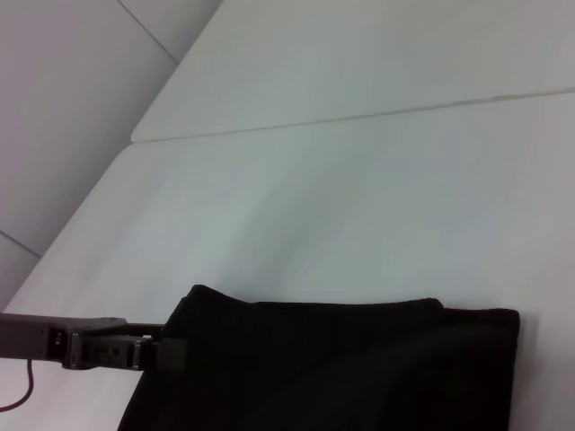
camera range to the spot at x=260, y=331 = 393mm
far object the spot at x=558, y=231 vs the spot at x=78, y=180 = the spot at x=78, y=180
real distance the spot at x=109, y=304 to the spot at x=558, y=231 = 431mm
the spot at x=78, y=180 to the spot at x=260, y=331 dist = 582mm
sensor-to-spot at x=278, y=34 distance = 720mm
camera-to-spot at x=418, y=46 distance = 502mm
